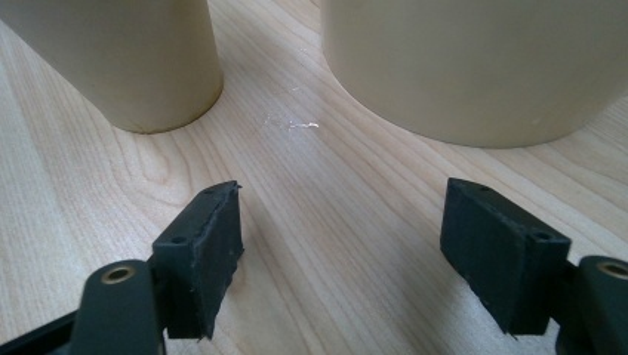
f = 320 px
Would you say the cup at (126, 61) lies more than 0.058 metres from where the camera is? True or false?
True
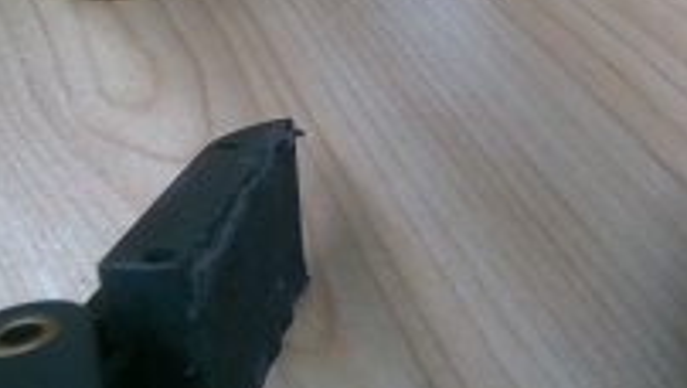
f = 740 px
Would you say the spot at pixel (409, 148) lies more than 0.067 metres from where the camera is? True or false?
True
